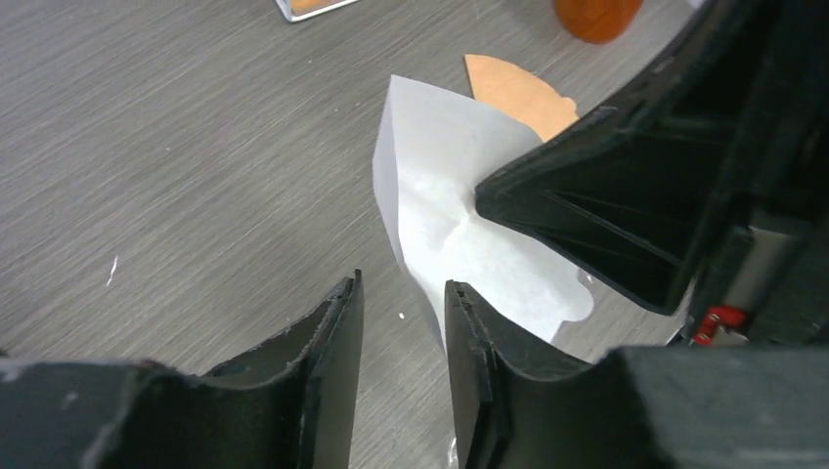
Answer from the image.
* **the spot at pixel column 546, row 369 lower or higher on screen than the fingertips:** Lower.
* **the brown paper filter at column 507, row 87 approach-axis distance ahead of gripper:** 32.0 cm.
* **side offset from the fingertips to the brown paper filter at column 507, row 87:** 10.2 cm to the right.
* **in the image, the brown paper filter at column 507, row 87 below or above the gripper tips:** Above.
